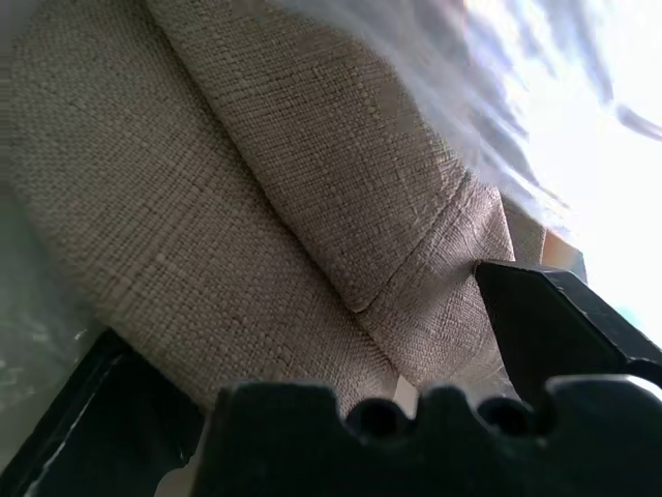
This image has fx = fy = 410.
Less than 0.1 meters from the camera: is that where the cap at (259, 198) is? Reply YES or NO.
YES

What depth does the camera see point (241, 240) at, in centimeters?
7.0 centimeters

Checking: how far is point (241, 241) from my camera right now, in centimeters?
7.0 centimeters

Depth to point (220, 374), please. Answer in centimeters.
6.5 centimeters

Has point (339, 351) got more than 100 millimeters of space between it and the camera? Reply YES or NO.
NO

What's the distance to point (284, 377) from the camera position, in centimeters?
7.3 centimeters

